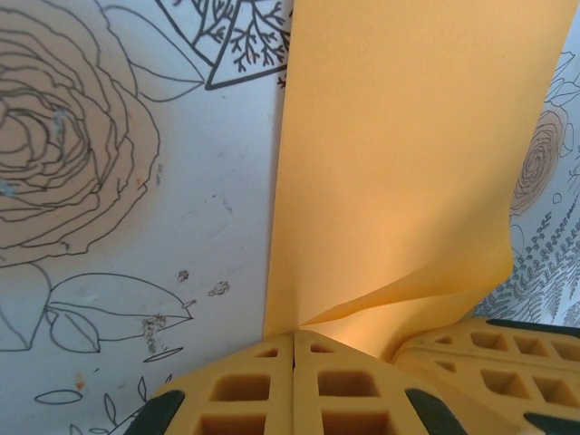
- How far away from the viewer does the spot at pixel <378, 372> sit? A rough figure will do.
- around 7cm
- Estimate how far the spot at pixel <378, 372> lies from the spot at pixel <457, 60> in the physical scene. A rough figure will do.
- around 7cm
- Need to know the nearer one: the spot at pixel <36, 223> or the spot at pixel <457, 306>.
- the spot at pixel <36, 223>
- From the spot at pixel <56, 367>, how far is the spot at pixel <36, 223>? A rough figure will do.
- around 3cm
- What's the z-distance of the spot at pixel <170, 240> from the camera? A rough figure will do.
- around 7cm
